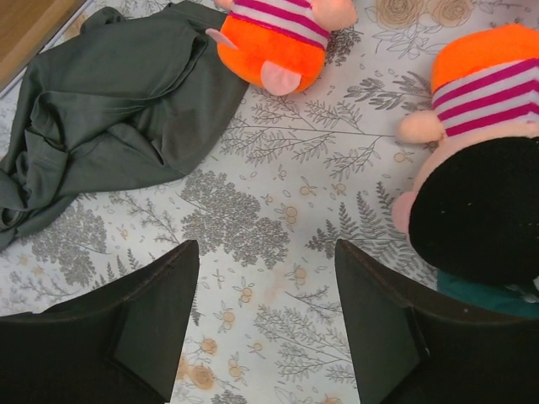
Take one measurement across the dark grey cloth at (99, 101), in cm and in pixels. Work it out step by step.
Actual size ≈ 17.4 cm
Opposite edges: (74, 39), (134, 188)
Size in pixels = sqrt((134 - 74)^2 + (188 - 39)^2) = 161 px
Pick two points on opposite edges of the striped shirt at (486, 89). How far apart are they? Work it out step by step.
Actual size ≈ 3.4 cm
Opposite edges: (483, 69), (493, 124)
Size in pixels = sqrt((493 - 483)^2 + (124 - 69)^2) = 56 px
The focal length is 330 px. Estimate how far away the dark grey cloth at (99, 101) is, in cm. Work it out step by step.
Distance = focal length * actual size / size in pixels = 330 * 17.4 / 161 = 35.7 cm
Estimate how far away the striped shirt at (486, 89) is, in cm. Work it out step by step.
Distance = focal length * actual size / size in pixels = 330 * 3.4 / 56 = 20.0 cm
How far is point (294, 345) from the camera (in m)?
0.328
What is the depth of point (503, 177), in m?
0.191
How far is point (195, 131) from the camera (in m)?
0.327
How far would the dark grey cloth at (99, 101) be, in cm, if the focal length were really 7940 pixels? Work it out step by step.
Distance = focal length * actual size / size in pixels = 7940 * 17.4 / 161 = 858.1 cm
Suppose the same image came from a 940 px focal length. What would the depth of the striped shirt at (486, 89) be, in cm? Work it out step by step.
Distance = focal length * actual size / size in pixels = 940 * 3.4 / 56 = 57.1 cm
